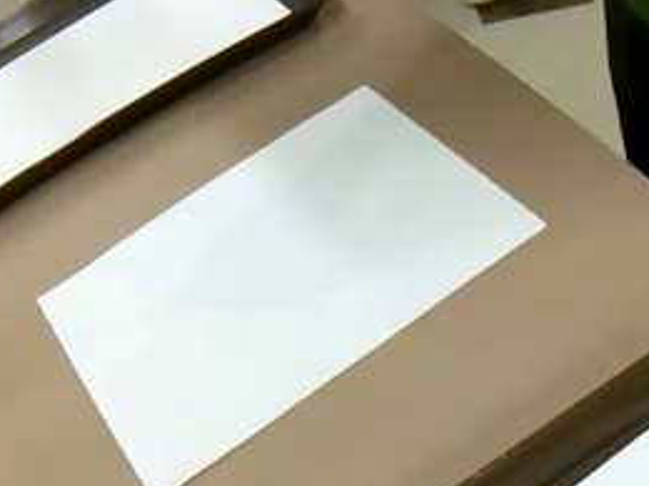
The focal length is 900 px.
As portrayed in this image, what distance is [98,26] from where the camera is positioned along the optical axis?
0.871 meters

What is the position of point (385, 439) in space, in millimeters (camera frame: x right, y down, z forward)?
(33, 108, 488)

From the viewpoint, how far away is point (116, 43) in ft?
2.753

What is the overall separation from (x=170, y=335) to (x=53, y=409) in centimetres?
9.3

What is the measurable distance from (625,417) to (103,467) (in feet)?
1.014

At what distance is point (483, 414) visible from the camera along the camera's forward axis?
18.94 inches

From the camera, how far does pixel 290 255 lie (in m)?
0.599

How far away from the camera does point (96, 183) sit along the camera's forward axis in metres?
0.712

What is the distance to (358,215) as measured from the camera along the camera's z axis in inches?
23.90

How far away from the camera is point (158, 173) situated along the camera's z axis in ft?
2.286

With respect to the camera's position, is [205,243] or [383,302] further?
[205,243]

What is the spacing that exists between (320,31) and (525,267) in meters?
0.326

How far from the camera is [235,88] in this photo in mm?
743

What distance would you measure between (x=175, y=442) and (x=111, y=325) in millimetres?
115

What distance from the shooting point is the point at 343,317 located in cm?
55.3

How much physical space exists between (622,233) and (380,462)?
209 mm

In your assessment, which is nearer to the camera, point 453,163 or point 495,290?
point 495,290

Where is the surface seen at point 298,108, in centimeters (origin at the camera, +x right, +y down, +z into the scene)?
(-2.1, -10.6, 70.1)

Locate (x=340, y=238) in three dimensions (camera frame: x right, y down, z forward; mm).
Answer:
(11, -4, 598)

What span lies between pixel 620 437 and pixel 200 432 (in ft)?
0.799
